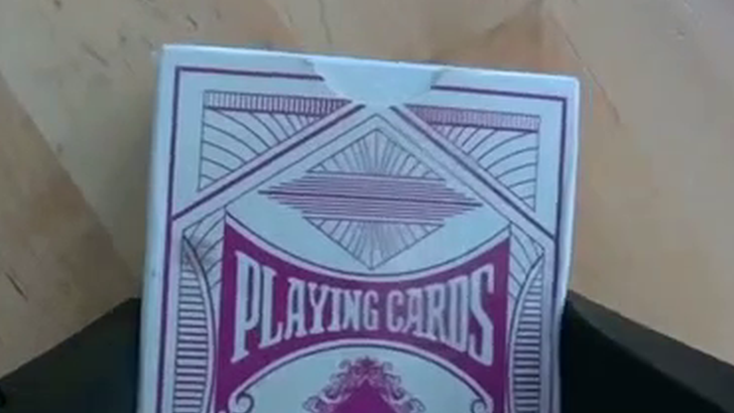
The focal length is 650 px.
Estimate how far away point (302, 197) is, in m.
0.086
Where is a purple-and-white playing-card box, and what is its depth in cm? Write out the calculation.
Pixel: (364, 183)
Edges: (145, 313), (555, 326)
Apparent span = √((555 - 145)² + (326 - 313)²) = 410 px
Actual span ≈ 5.6 cm
Depth = focal length · actual span / apparent span = 650 · 5.6 / 410 = 8.9 cm
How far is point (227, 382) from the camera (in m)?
0.084
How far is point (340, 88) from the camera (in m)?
0.087
